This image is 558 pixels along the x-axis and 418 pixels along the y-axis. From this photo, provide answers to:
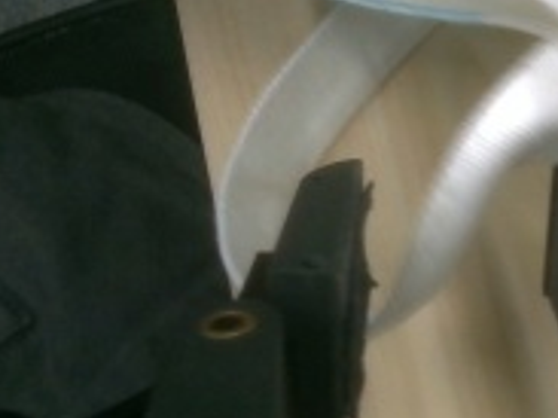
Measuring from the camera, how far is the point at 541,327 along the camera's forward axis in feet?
0.427

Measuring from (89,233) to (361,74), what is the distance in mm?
101

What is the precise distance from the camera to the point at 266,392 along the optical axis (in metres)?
0.060

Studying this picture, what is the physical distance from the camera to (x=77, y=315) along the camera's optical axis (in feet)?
0.658

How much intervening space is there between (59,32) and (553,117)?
0.294m

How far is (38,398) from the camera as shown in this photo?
0.192 m

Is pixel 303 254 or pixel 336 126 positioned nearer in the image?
pixel 303 254

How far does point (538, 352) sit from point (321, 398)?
0.242 feet

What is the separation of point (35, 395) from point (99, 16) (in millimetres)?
196

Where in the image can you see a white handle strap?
(468, 193)

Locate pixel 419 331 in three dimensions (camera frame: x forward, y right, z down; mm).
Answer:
(138, 30, 26)

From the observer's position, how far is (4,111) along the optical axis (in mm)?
247

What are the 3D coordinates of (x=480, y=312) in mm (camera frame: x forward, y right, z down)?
(135, 42, 22)

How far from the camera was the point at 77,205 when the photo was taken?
0.715 feet

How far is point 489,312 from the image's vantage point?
13.5 centimetres

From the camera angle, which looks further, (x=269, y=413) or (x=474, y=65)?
(x=474, y=65)

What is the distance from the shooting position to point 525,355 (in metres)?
0.130

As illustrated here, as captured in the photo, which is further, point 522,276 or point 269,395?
point 522,276
